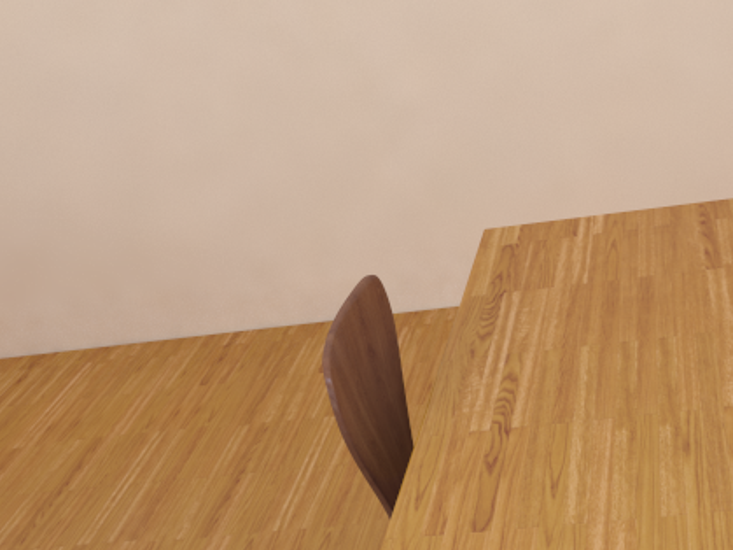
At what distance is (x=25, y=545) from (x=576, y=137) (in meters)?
1.72

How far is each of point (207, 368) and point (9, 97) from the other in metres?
0.91

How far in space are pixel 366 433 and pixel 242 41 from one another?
224cm

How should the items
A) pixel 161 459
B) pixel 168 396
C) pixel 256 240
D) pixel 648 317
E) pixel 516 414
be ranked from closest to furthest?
pixel 516 414 < pixel 648 317 < pixel 161 459 < pixel 168 396 < pixel 256 240

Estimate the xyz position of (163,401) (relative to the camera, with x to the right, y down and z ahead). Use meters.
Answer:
(-0.50, 0.32, 3.85)

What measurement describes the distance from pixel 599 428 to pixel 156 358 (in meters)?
2.57

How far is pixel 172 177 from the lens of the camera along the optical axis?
13.7 feet

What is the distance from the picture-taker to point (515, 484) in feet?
5.40

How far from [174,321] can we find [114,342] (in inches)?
7.5

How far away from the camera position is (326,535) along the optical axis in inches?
117

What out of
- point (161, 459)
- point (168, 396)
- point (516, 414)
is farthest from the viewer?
point (168, 396)

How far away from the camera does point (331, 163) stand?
161 inches

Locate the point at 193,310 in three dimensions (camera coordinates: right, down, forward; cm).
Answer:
(-48, 10, 429)

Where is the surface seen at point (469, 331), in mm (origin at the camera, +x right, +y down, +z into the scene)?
(142, 78, 2127)

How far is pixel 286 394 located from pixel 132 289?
30.0 inches

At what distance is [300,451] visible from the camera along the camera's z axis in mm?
3395

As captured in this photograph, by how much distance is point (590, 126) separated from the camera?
3946mm

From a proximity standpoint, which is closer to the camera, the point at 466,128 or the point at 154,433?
the point at 154,433

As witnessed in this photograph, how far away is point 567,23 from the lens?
3.87 meters

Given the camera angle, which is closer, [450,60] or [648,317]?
[648,317]

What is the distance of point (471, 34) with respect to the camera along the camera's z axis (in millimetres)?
3920

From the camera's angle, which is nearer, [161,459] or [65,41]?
[161,459]

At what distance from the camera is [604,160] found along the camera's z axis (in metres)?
3.97
